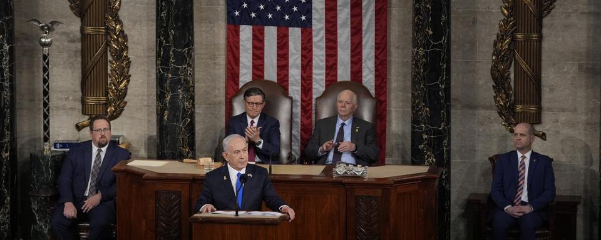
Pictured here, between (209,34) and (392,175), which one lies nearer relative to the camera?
(392,175)

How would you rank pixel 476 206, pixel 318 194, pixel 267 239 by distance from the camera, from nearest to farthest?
pixel 267 239 < pixel 318 194 < pixel 476 206

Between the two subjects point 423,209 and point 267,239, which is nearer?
point 267,239

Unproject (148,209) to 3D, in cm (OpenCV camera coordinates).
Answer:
(-139, 82, 1498)

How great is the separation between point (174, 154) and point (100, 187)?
2578mm

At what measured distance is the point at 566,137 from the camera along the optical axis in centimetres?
1909

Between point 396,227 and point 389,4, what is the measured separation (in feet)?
20.1

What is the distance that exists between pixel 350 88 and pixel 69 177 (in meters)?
4.07

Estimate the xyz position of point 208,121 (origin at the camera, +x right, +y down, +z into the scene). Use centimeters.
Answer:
(-116, 2, 2062)

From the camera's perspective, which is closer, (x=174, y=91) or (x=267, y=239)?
(x=267, y=239)

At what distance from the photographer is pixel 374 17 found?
20.0 metres

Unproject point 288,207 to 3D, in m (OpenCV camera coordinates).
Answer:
(-0.09, 0.67, 12.48)

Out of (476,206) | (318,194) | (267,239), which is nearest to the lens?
(267,239)

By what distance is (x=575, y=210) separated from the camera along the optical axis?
1775cm

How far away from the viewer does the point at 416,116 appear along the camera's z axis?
18.9 m

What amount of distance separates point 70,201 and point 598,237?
20.5ft

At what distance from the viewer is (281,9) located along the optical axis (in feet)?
66.0

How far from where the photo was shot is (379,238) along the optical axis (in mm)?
14344

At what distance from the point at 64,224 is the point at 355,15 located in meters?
5.37

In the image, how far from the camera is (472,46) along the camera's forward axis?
1941 cm

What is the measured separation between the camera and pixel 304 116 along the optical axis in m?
20.4

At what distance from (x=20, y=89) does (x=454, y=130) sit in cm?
533

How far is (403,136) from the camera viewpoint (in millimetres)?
20250
